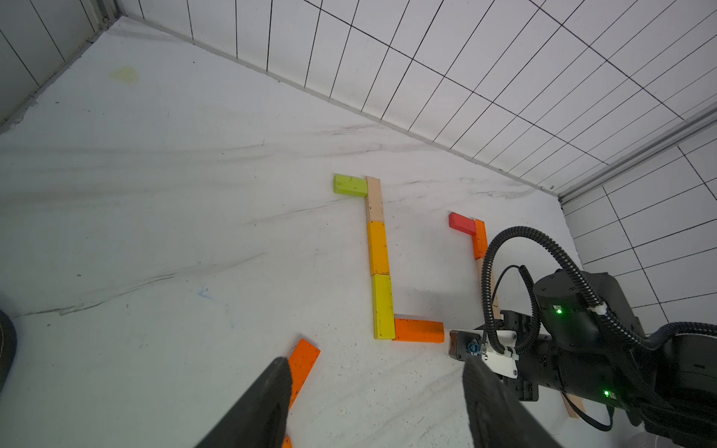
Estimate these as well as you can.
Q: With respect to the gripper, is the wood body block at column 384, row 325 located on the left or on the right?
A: Right, no doubt.
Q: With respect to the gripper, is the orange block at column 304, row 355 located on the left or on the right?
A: Left, no doubt.
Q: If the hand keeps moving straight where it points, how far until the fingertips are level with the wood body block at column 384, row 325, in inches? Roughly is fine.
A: Estimated 8 in.
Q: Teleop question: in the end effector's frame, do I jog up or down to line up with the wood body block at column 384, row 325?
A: Shift down.
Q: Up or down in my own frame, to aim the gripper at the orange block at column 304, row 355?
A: Go down.
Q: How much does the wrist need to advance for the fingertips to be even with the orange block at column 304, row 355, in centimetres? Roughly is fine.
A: About 15 cm, forward only.
